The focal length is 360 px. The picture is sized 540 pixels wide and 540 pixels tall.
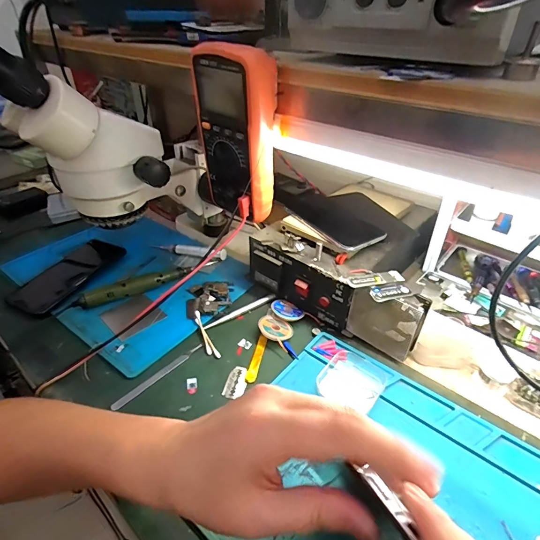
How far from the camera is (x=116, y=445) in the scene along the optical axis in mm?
231

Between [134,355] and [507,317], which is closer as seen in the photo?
[134,355]

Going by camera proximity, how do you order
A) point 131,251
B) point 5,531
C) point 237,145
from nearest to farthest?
point 237,145, point 131,251, point 5,531

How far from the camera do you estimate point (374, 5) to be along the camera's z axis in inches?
11.20

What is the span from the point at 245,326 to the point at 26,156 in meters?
0.742

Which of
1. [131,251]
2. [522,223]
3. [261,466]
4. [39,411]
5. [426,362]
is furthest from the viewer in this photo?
[131,251]

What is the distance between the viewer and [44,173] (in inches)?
31.59

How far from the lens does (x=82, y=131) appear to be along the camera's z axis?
0.363 metres

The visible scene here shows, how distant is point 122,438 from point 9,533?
1.045 m

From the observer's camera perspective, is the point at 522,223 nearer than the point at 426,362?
No

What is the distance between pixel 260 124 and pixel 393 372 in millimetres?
309

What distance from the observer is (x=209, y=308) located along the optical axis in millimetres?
494

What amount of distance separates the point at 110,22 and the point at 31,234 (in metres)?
0.409

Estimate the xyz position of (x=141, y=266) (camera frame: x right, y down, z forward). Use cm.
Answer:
(-21.0, -0.6, 58.9)

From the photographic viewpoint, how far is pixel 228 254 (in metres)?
0.602

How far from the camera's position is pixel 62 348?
17.67 inches

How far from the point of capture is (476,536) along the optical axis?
289 millimetres

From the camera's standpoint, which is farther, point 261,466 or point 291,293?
point 291,293

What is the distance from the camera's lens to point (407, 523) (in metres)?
0.158

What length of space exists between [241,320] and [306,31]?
13.26 inches

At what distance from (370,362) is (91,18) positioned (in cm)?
73.2

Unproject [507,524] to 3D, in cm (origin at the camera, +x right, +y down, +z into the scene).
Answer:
(19.4, 20.8, 29.5)

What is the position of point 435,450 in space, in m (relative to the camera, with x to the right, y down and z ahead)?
(0.158, 0.172, 0.344)
